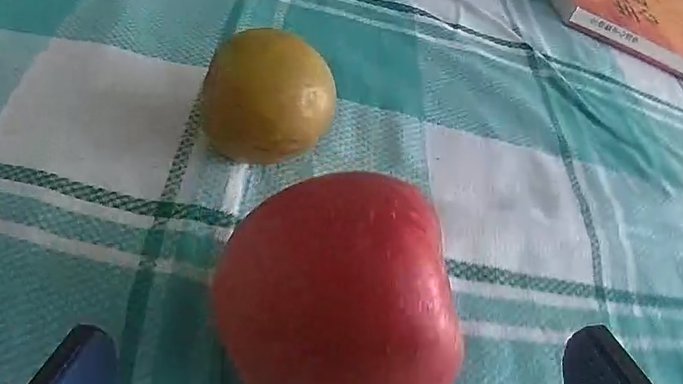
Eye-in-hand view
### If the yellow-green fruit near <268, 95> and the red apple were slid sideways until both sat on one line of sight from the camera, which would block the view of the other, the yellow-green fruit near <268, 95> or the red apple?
The red apple

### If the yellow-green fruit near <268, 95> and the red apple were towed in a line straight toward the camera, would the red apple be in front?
Yes

